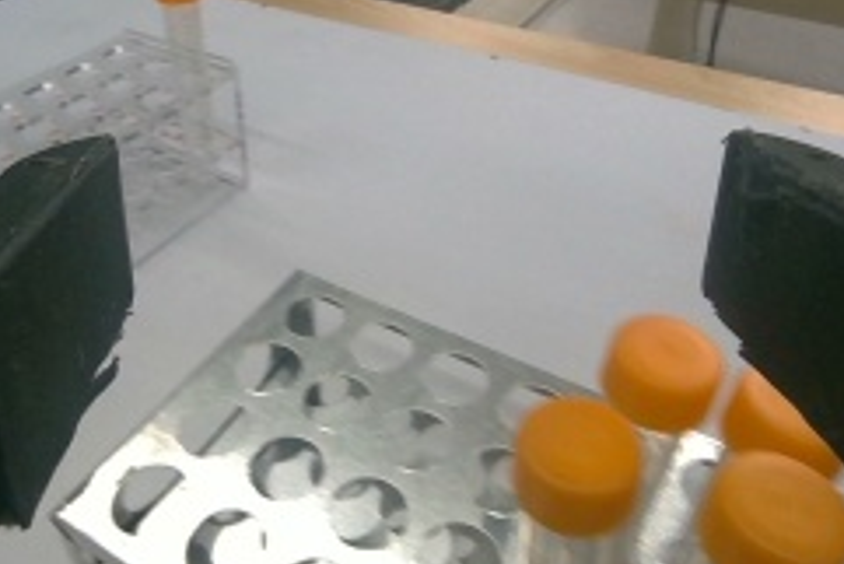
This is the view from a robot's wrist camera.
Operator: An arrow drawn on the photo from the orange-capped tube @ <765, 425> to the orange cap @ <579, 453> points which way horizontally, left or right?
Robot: Left
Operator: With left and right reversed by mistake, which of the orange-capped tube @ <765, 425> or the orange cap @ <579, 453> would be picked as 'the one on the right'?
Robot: The orange cap
